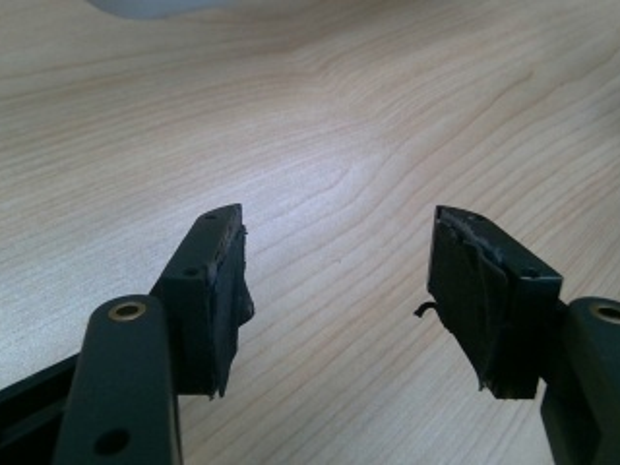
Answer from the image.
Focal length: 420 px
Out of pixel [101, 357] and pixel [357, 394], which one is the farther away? Pixel [357, 394]
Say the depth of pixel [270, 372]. ~0.138 m
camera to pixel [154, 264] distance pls ~0.138 m
